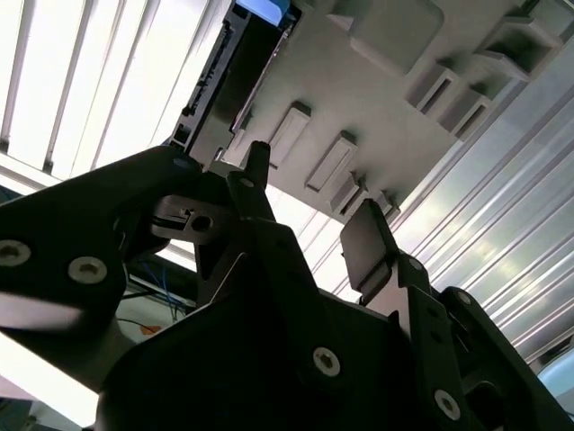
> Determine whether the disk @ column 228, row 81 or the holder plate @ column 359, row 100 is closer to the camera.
The closer one is the disk.
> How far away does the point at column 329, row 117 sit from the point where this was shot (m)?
I'd say 0.295 m.
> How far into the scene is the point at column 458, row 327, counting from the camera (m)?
The depth is 0.107 m.
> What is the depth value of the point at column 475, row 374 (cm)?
9.5 cm, roughly.
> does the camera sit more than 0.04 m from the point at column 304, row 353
Yes.
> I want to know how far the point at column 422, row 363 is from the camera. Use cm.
Maybe 7.5 cm.
